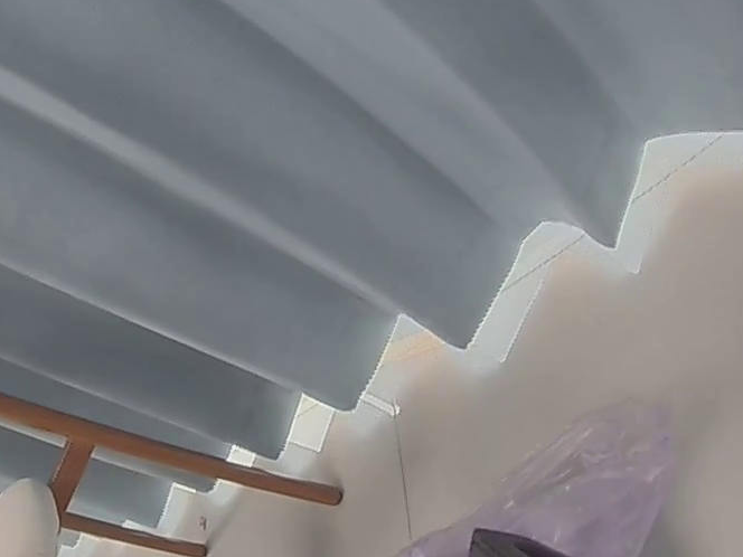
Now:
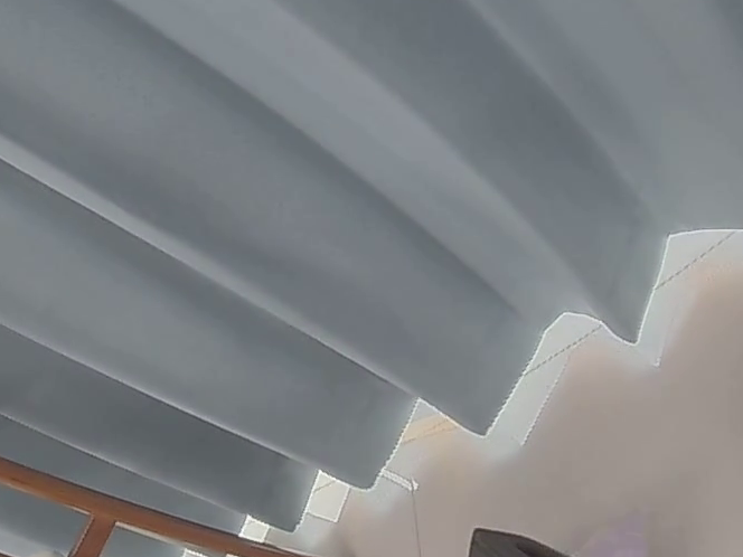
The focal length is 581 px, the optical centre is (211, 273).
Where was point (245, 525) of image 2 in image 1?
[230, 451]
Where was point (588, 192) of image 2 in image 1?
[565, 95]
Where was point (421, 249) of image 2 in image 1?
[395, 158]
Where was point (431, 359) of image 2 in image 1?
[409, 270]
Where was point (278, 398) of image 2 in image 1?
[255, 317]
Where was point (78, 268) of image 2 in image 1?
[46, 188]
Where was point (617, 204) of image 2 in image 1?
[595, 108]
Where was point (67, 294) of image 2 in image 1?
[36, 215]
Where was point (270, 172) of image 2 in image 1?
[237, 78]
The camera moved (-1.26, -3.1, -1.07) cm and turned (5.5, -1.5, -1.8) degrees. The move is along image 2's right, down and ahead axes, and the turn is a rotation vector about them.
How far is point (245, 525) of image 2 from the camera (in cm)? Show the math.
Same point in image 1: (230, 451)
Lens distortion: too large to triangulate
Depth ≈ 96.8 cm
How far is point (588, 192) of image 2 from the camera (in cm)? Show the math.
Same point in image 1: (565, 95)
Lens distortion: too large to triangulate
Depth ≈ 47.0 cm
